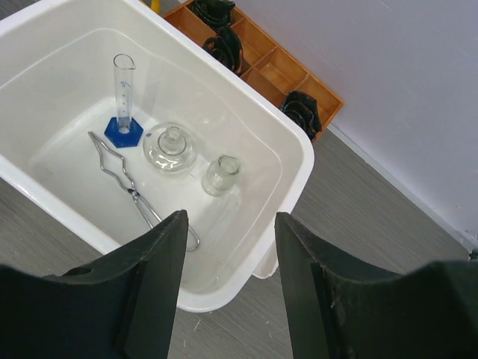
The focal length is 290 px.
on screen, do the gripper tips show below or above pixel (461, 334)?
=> above
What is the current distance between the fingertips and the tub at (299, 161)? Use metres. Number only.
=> 0.203
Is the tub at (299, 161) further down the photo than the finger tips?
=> no
